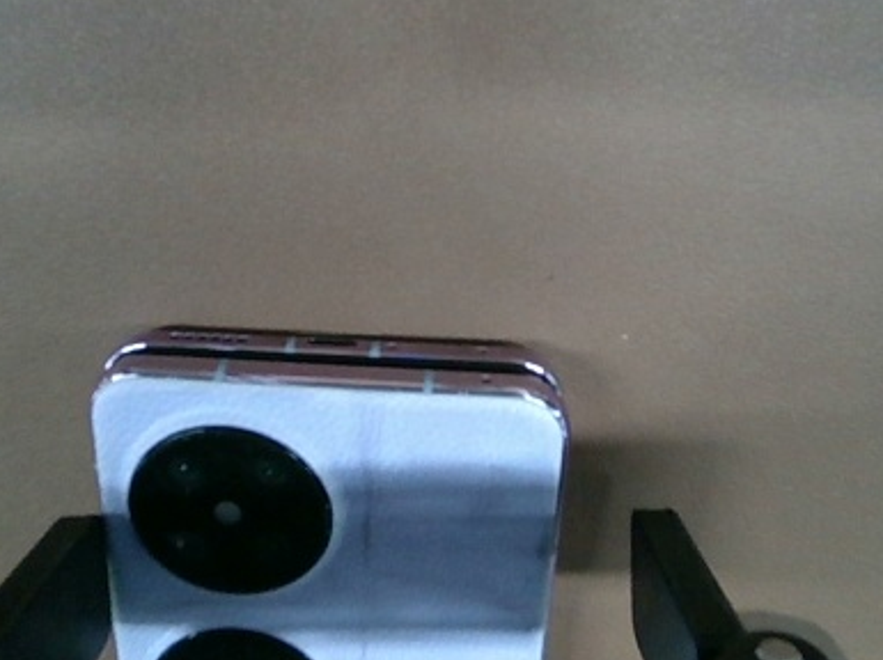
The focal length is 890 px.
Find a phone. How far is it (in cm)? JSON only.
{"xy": [335, 505], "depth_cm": 13.3}
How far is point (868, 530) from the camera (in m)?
0.152
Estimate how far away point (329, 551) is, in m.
0.136
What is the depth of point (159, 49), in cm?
12.9
